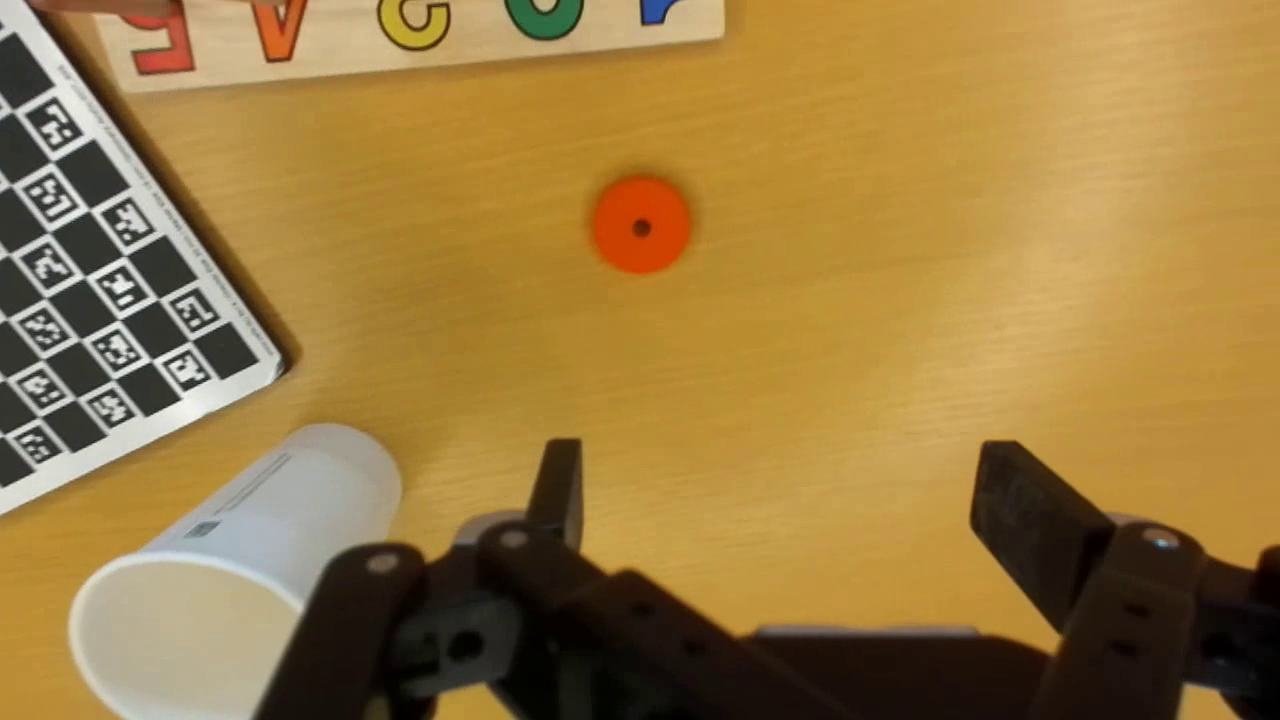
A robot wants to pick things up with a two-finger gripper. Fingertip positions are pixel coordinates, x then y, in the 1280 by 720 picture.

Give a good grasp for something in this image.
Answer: [[571, 211], [716, 233]]

